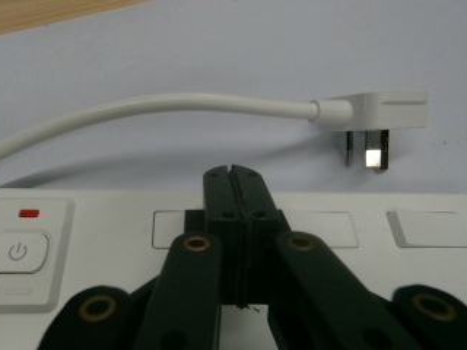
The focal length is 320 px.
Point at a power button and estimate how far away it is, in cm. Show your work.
Pixel: (19, 250)
Edge pixels: (18, 232), (18, 273)
Size in pixels = 273 − 232 = 41 px
Actual size ≈ 1.3 cm
Distance from the camera = focal length × actual size ÷ size in pixels = 320 × 1.3 ÷ 41 = 10.1 cm
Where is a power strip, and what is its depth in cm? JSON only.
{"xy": [62, 242], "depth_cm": 10.7}
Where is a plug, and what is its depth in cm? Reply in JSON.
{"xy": [371, 113], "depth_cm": 13.3}
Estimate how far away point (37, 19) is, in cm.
23.6
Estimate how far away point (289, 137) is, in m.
0.166
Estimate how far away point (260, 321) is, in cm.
8.6
